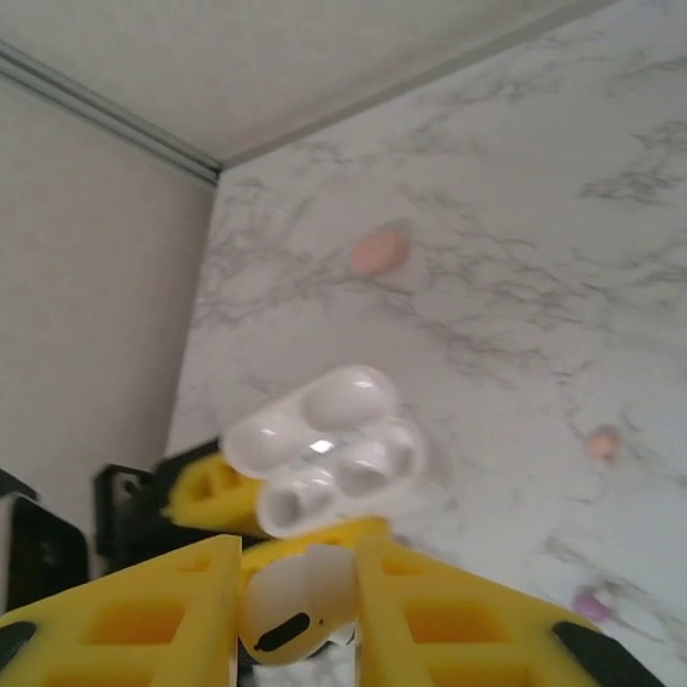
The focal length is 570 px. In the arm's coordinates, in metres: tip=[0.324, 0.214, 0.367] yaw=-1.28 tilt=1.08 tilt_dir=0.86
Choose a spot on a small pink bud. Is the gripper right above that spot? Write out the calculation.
Small pink bud: pixel (603, 444)
Going straight down, the gripper lands at: (295, 562)
Gap right in the image ≈ -0.058 m, ignoring height (the point only appears right of the landing spot because of the viewpoint)
Gap up in the image ≈ 0.083 m
Image right, in the arm's axes = (cos(yaw), sin(yaw)) = (cos(-1.28), sin(-1.28)) = (0.287, -0.958)
Image up, in the arm's axes = (-sin(yaw), cos(yaw)) = (0.958, 0.287)
Move = gap right × image right + gap up × image up = -0.058 × (0.287, -0.958) + 0.083 × (0.958, 0.287) = (0.063, 0.079) m
Target = tip + move = (0.324, 0.214) + (0.063, 0.079) = (0.387, 0.293) m
Length of the move = √(0.063² + 0.079²) = 0.101 m
Lined up (within 0.02 m)? 0.101 ≥ 0.02, so no
